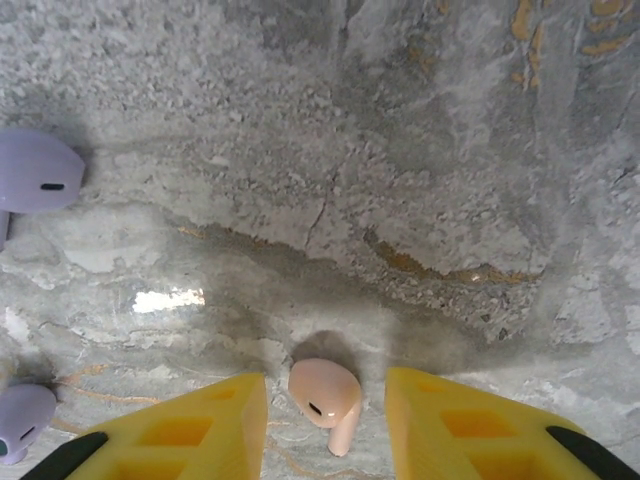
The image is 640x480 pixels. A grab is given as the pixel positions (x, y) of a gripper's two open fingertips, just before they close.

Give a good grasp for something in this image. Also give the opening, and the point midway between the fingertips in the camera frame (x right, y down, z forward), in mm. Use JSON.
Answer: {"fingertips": [[248, 394], [408, 382]], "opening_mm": 40, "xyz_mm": [1, 37, 97]}

